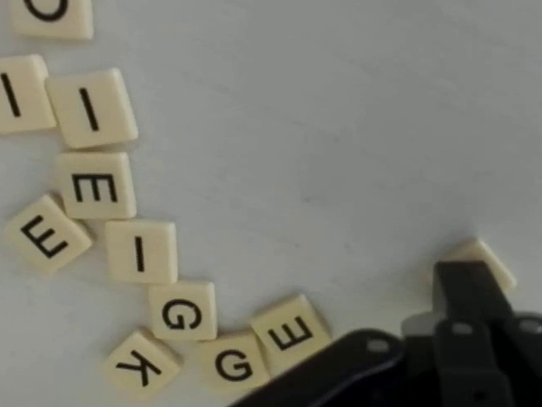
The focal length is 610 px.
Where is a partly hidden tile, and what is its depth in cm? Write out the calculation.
Location: (46, 236)
Edges: (22, 210), (70, 261)
Apparent span = sqrt((70 - 22)^2 + (261 - 210)^2) = 70 px
Physical span ≈ 1.8 cm
Depth = focal length * physical span / apparent span = 610 * 1.8 / 70 = 15.7 cm
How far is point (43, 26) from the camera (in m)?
0.144
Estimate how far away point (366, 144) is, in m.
0.159
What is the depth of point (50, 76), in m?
0.152
